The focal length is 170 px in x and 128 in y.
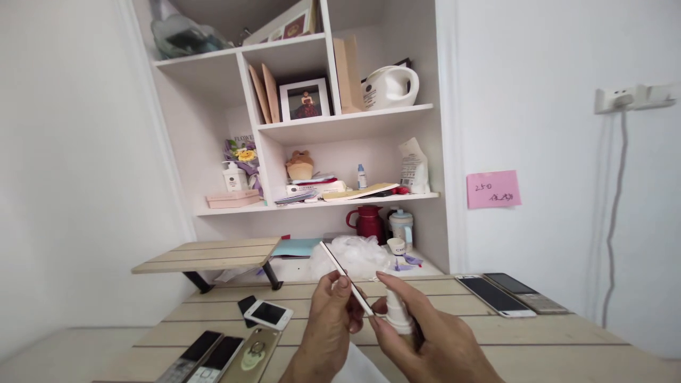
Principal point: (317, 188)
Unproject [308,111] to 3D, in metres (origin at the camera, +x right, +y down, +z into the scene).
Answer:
(-0.031, -0.369, 0.609)

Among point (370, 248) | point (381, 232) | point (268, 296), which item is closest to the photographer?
point (268, 296)

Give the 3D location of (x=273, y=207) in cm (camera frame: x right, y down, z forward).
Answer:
(-15.0, 8.6, 58.0)

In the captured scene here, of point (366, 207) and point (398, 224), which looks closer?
point (398, 224)

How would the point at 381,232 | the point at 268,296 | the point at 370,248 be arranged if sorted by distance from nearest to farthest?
1. the point at 268,296
2. the point at 370,248
3. the point at 381,232

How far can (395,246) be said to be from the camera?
28.13 inches

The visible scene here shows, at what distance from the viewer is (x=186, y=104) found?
63.5cm

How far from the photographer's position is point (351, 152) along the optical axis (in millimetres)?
893

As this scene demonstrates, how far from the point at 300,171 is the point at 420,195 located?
49.3 centimetres

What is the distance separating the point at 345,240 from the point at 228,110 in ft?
3.455

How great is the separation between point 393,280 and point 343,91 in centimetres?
62.5

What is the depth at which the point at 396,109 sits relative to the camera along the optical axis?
513 millimetres

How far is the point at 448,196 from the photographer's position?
0.510 m

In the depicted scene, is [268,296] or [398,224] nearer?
[268,296]

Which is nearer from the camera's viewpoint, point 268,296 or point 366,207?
point 268,296

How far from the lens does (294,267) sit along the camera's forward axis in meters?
0.707

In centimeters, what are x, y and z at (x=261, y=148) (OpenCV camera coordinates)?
(-18.0, -17.3, 55.6)

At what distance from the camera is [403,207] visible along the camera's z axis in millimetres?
830

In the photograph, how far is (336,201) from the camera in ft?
1.874

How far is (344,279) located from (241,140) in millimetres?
938

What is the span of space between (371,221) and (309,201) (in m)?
0.389

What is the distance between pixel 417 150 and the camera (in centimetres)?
53.9

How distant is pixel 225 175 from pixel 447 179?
874mm
